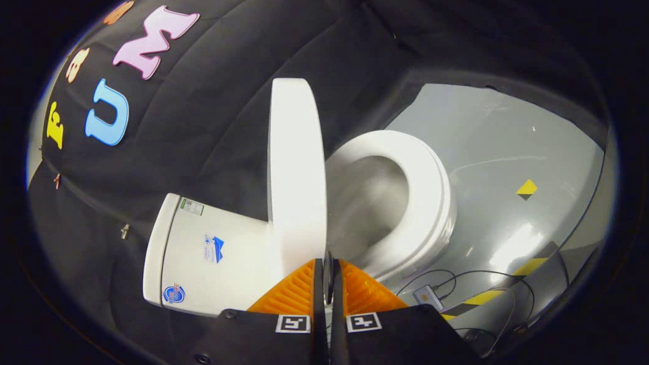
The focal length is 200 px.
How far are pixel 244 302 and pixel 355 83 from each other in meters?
1.062

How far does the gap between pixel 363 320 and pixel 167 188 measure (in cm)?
105.5

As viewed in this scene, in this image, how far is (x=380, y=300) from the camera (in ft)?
0.278

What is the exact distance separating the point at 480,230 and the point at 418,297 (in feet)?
0.942

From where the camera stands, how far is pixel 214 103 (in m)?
0.647

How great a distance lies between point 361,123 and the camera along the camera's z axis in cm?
106.9

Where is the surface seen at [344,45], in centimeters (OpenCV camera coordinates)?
(8.9, -71.0, 69.3)

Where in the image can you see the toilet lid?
(295, 171)

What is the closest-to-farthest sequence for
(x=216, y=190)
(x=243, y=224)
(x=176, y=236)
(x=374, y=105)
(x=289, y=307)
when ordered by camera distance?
(x=289, y=307), (x=176, y=236), (x=243, y=224), (x=216, y=190), (x=374, y=105)

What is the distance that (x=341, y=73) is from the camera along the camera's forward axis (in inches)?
31.26

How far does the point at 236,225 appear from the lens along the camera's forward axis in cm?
52.4

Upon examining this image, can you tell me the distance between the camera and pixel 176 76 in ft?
1.610

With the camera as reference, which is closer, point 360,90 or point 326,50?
point 326,50

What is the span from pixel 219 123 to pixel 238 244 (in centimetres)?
56.9

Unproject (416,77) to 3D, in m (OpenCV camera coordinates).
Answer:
(0.537, -0.690, 0.912)

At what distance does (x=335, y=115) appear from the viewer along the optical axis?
3.120ft

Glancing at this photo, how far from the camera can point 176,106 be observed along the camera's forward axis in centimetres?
57.1

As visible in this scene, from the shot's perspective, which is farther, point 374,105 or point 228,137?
point 374,105
